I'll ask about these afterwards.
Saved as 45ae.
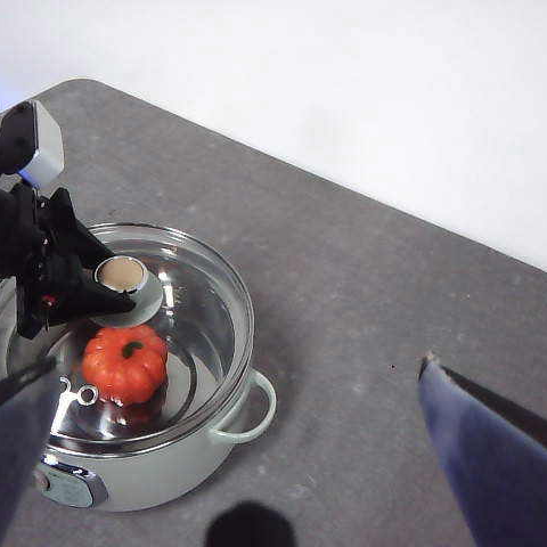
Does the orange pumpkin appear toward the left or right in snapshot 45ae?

left

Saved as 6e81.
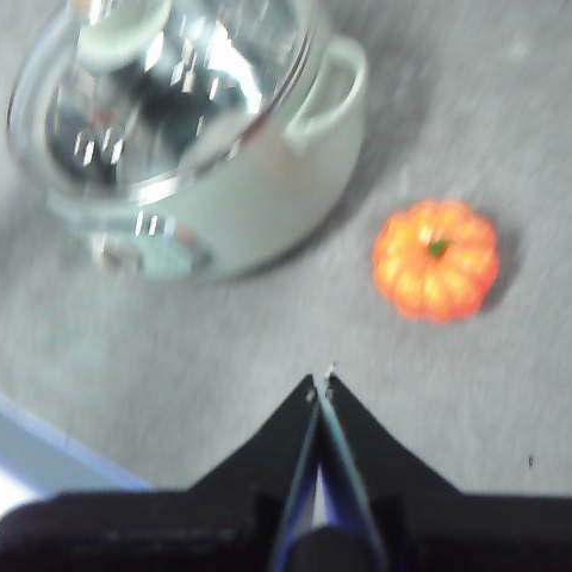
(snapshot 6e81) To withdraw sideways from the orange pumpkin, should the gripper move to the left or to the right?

left

